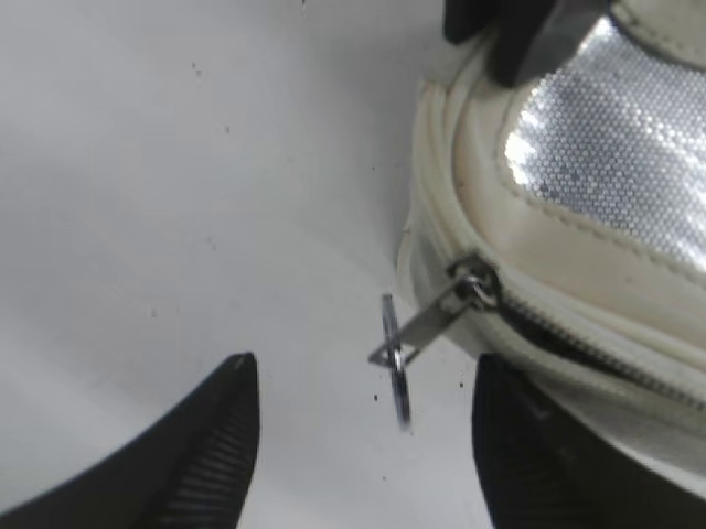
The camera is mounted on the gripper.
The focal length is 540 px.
Q1. Is pixel (x=221, y=220) set back farther from the camera than pixel (x=566, y=389)? Yes or no?
A1. yes

Q2. Say the depth of pixel (x=468, y=408). [centimetres]
A2. That's 23.1 cm.

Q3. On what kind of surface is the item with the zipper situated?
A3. A pale grey, speckled surface

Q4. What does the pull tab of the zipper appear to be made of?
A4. The pull tab appears to be made of shiny metal.

Q5. Give me the difference in range between pixel (x=61, y=244) and the cream zipper at (x=596, y=343), the first being farther. [centimetres]
A5. My estimate is 15.5 cm.

Q6. Less than 20 cm from the camera: is that where the small silver slider at (x=474, y=284) is? Yes or no?
A6. yes

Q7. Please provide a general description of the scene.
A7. A cream-coloured item with a shimmering silver panel and a zipper occupies the right side of the view. Two dark, blurred gripper fingers are visible along the bottom edge, and the zipper's pull tab extends toward the space between them.

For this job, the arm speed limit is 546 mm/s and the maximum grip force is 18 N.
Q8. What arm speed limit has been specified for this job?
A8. The specified arm speed limit is 546 mm/s.

